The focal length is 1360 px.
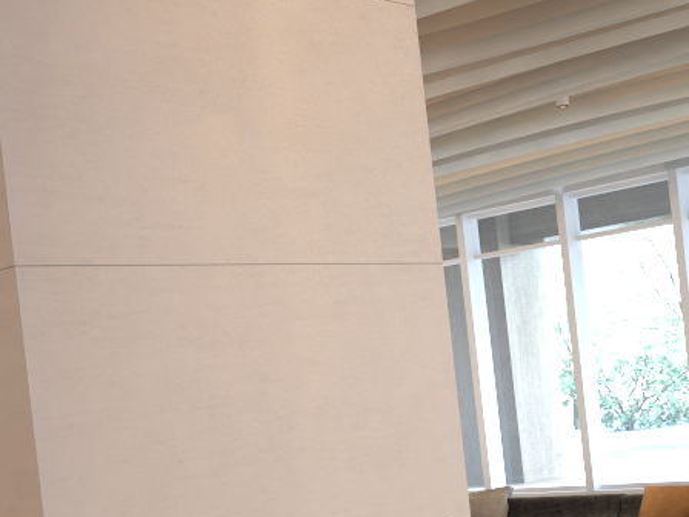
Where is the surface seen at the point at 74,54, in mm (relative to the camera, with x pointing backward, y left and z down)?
(-2583, 501, -375)

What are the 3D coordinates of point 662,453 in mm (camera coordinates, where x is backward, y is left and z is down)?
(-14661, -3432, 2099)

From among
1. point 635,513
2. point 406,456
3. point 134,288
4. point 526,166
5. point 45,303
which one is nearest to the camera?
point 45,303

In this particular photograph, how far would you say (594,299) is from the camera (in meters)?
15.2

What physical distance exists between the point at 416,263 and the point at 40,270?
42.8 inches

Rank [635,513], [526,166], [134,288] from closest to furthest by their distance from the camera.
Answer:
[134,288] → [635,513] → [526,166]

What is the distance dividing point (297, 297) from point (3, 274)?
0.72 meters

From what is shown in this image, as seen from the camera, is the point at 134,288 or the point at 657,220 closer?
the point at 134,288

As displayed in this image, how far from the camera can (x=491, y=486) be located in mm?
15855

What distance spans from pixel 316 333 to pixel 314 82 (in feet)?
1.84

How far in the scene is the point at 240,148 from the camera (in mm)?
2876

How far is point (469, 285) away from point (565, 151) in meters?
2.49

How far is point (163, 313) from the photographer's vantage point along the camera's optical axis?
8.68ft

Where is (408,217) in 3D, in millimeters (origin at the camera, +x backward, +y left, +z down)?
(-3266, -151, -94)

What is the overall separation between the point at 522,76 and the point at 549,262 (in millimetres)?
6001

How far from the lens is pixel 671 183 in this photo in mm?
14400

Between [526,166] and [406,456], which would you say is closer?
[406,456]

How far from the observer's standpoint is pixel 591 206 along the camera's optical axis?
15281 mm

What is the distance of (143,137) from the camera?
2.68m

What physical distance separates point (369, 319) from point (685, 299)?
38.4ft

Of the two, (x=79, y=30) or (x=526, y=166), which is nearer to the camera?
(x=79, y=30)

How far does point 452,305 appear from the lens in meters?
16.5

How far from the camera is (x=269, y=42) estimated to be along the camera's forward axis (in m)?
2.99
